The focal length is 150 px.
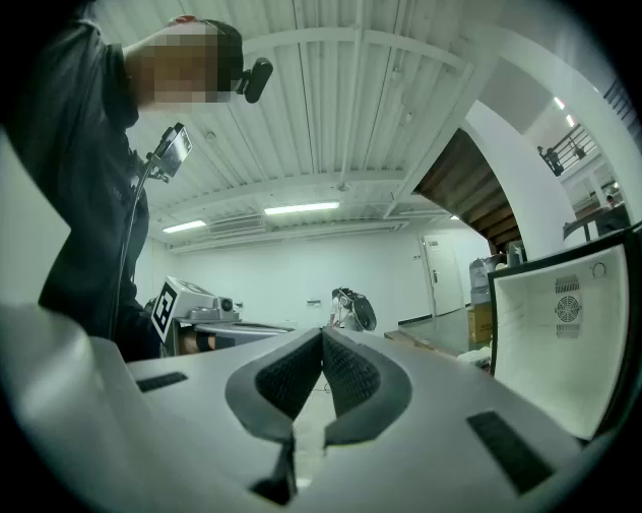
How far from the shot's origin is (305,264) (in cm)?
362.8

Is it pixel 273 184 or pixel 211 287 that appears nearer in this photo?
pixel 273 184

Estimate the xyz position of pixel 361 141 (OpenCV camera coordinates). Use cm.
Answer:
(50.9, -145.6, 165.9)

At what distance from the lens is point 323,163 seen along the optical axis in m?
1.995

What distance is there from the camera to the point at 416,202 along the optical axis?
2775mm

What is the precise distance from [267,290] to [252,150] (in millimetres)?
2869

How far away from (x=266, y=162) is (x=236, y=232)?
1.926 m

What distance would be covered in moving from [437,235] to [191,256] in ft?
23.063

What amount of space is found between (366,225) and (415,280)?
1844 mm

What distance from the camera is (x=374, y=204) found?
2.954 metres

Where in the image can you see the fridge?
[566, 342]

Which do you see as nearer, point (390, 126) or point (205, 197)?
point (390, 126)

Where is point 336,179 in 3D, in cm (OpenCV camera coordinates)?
(23.6, -115.8, 216.0)

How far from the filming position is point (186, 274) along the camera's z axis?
3640 millimetres

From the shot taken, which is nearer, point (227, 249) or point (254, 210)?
point (254, 210)

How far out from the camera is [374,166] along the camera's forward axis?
6.856 feet

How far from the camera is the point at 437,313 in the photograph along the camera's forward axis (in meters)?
3.086

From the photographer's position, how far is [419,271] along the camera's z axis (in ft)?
11.315
